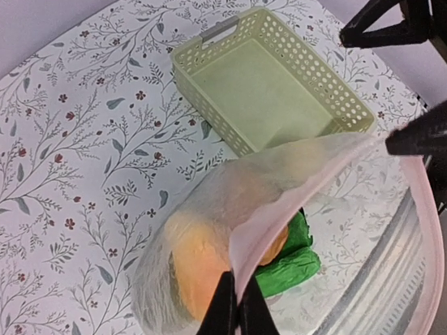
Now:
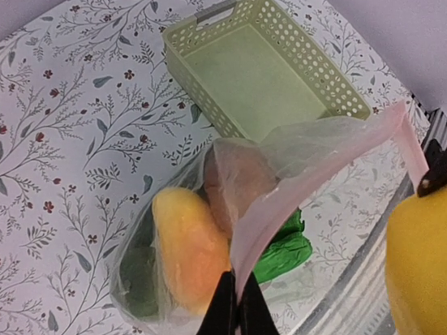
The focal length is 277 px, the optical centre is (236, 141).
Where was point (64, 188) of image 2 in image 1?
[84, 206]
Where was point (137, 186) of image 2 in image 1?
[154, 201]
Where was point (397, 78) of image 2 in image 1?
[401, 81]
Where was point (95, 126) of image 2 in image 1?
[111, 145]
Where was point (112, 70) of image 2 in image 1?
[124, 92]
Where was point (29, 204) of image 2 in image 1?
[51, 222]
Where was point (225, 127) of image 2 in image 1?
[235, 141]
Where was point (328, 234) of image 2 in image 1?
[340, 238]
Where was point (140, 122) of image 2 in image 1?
[154, 141]
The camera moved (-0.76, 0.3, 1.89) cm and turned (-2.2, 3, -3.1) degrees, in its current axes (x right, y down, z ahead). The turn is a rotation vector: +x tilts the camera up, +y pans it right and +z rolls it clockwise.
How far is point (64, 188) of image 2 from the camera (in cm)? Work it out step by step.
Same point in image 1: (84, 206)
Lens distortion: too large to triangulate
Depth: about 33.3 cm
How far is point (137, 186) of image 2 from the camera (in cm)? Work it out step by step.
Same point in image 1: (154, 201)
Lens distortion: too large to triangulate
Depth: about 36.4 cm
